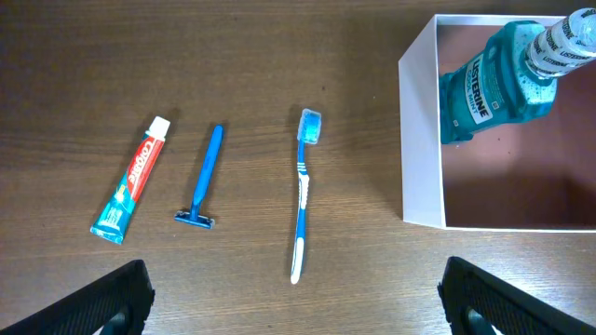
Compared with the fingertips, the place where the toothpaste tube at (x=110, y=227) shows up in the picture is higher.
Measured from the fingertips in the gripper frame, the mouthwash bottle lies 16 centimetres right, 2 centimetres up and 17 centimetres forward.
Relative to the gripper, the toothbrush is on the right.
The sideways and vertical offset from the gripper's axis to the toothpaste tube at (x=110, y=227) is 20 centimetres left and 12 centimetres down.
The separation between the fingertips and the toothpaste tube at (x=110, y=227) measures 30 centimetres.
